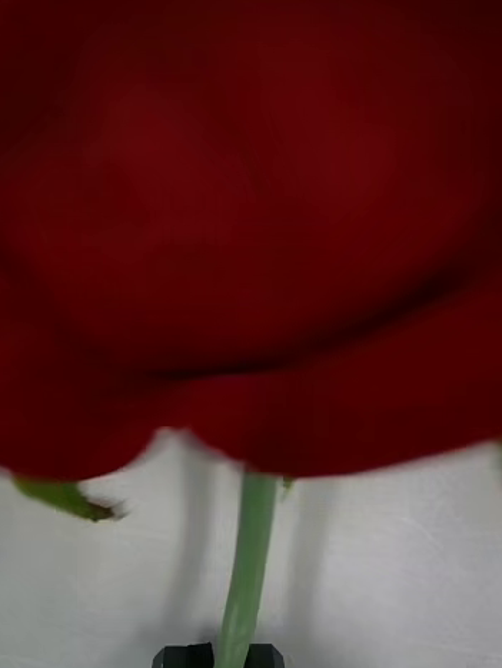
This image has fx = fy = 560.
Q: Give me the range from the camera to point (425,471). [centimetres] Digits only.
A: 10
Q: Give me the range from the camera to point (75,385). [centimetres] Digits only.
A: 9
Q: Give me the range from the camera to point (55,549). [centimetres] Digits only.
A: 10
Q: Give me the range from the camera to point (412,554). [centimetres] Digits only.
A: 10
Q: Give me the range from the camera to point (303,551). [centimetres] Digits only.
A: 10
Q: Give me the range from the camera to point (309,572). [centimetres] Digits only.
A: 10
